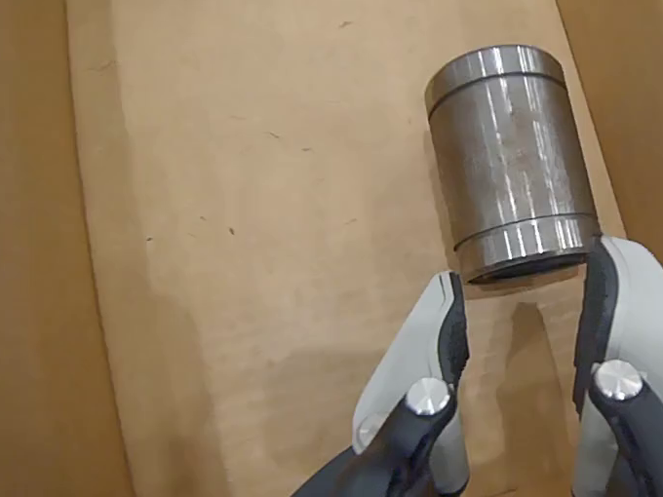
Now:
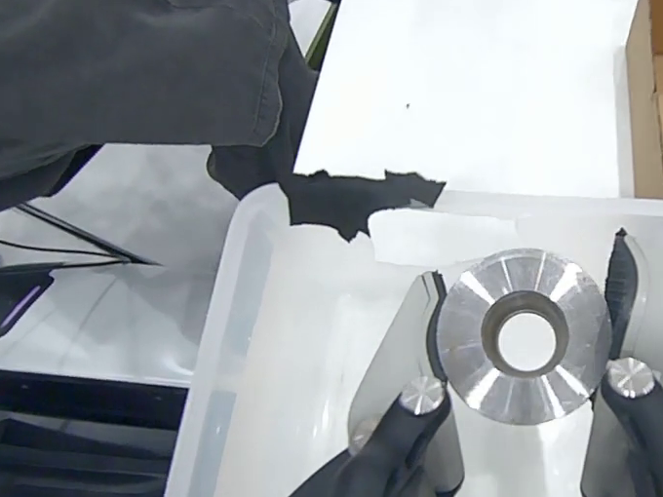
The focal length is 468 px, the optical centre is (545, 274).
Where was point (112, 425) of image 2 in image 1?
out of view
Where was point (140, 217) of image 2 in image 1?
out of view
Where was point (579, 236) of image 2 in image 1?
out of view
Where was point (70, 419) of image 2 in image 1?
out of view
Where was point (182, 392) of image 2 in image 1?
out of view
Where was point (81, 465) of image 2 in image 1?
out of view
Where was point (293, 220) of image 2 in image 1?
out of view
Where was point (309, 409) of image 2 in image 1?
out of view
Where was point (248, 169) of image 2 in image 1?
out of view
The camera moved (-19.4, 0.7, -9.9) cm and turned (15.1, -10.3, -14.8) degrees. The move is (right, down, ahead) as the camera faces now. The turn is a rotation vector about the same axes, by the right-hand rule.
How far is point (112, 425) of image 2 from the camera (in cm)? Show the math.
Match in image 1: out of view, so can't triangulate
Depth ≈ 56.4 cm
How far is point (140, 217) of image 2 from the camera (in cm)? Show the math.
Match in image 1: out of view, so can't triangulate
Depth ≈ 85.8 cm
